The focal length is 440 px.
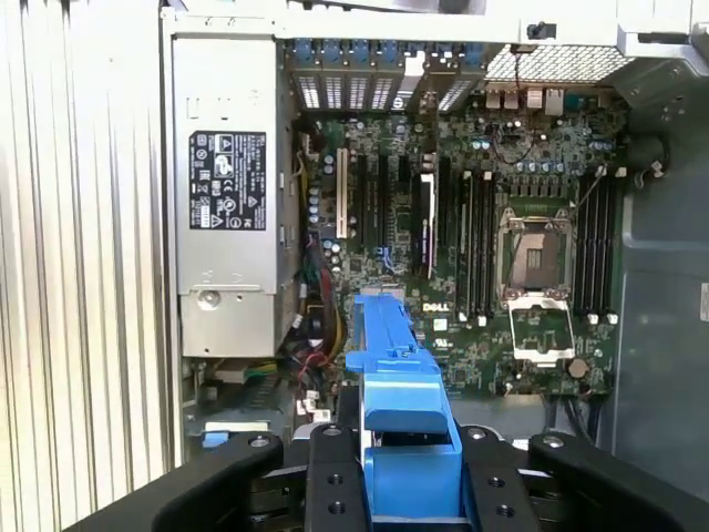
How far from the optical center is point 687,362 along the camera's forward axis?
14.09 inches

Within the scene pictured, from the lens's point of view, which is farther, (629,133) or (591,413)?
(591,413)

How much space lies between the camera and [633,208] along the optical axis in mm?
432

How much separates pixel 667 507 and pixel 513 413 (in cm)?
41.9

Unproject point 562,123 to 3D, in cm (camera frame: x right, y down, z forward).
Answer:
(20.5, -14.5, 43.0)

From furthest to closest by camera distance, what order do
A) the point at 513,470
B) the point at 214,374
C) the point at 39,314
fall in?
the point at 39,314, the point at 214,374, the point at 513,470

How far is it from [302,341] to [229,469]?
0.333m

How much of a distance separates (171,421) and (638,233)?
1.472 ft

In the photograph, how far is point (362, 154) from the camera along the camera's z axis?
16.77 inches

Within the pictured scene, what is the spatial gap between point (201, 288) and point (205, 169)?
7.9 centimetres

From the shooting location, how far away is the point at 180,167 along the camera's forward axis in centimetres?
28.1

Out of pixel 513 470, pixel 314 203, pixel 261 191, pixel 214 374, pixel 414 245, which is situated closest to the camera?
pixel 513 470

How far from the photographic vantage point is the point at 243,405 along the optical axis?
1.117 ft

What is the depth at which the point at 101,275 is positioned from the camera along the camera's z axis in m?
0.455

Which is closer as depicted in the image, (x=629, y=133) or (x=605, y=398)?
(x=629, y=133)

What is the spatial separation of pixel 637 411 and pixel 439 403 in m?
0.425

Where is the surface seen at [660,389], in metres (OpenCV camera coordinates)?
(0.275, 0.110, 0.389)

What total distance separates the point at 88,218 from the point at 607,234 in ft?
1.758

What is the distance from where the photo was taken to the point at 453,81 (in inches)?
13.21

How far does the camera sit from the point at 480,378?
0.451m

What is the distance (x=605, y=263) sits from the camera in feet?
1.447

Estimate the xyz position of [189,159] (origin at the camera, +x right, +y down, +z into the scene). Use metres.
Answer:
(-0.108, -0.071, 0.281)

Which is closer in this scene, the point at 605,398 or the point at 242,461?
the point at 242,461
